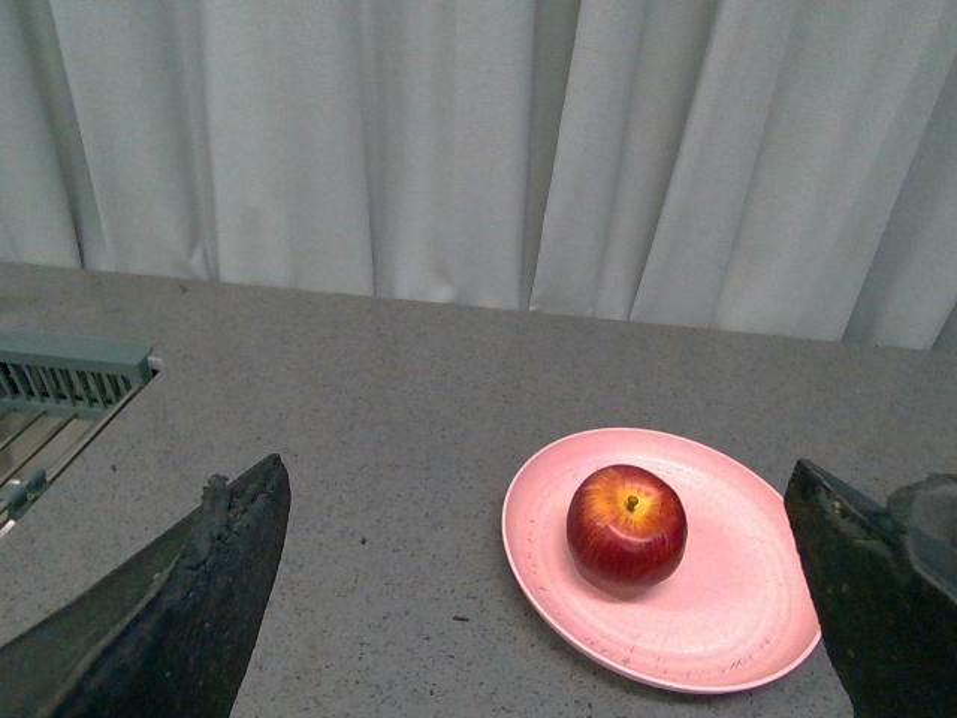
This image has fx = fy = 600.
If this photo were flipped top-to-bottom, on which side of centre would the apple be: right or left? Right
Panning which way, left or right, would be a mistake if you want the apple centred in the shot? Left
